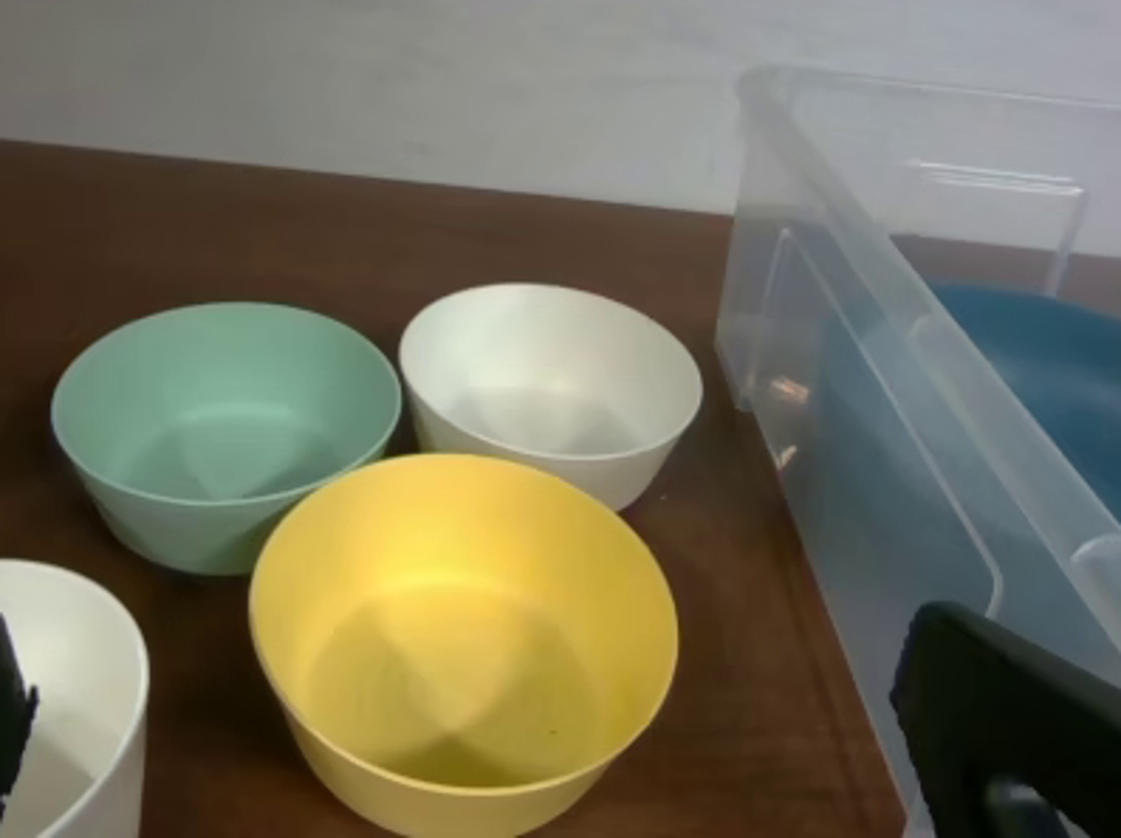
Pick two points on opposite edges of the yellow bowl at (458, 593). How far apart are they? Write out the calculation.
Actual span ≈ 11.4 cm
Edge pixels: (316, 773), (591, 497)
Span in the image = √((591 - 316)² + (773 - 497)²) = 390 px
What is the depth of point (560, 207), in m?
0.61
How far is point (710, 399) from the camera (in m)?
0.43
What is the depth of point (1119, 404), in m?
0.40
